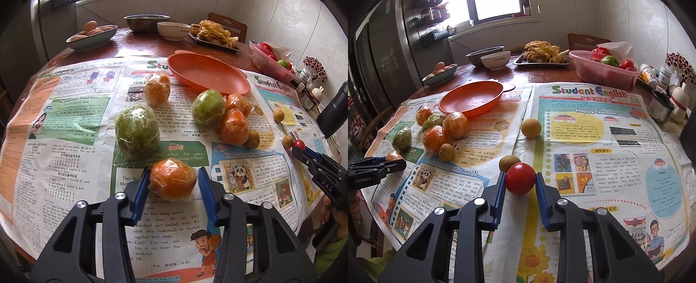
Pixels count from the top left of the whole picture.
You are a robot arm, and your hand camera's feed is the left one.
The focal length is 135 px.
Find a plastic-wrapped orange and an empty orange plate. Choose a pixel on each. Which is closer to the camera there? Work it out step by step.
Plastic-wrapped orange: at (173, 179), depth ~ 9.5 cm
Empty orange plate: at (206, 73), depth ~ 24.4 cm
Comparison: 9.5 < 24.4
Closer: plastic-wrapped orange
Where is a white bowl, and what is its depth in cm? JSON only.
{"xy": [174, 30], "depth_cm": 31.2}
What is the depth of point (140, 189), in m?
0.087
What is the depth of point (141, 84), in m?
0.199
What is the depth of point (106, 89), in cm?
18.6
